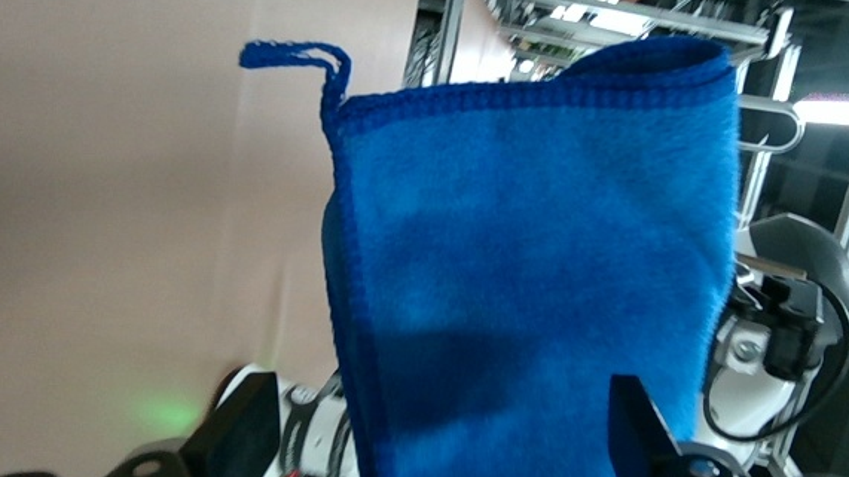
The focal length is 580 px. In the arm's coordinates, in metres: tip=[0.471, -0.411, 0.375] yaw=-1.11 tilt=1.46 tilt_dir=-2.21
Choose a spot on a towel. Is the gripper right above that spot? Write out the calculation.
Towel: pixel (530, 237)
Going straight down, the gripper lands at: (444, 409)
Gap right in the image ≈ 0.050 m
Gap up in the image ≈ 0.018 m
Image right, in the arm's axes = (cos(yaw), sin(yaw)) = (cos(-1.11), sin(-1.11)) = (0.445, -0.896)
Image up, in the arm's axes = (-sin(yaw), cos(yaw)) = (0.896, 0.445)
Move = gap right * image right + gap up * image up = 0.050 * (0.445, -0.896) + 0.018 * (0.896, 0.445) = (0.038, -0.037) m
Goal = tip + move = (0.471, -0.411) + (0.038, -0.037) = (0.509, -0.448) m
Distance to move = sqrt(0.038^2 + (-0.037)^2) = 0.053 m
Lined up (within 0.02 m)? 0.053 >= 0.02, so no
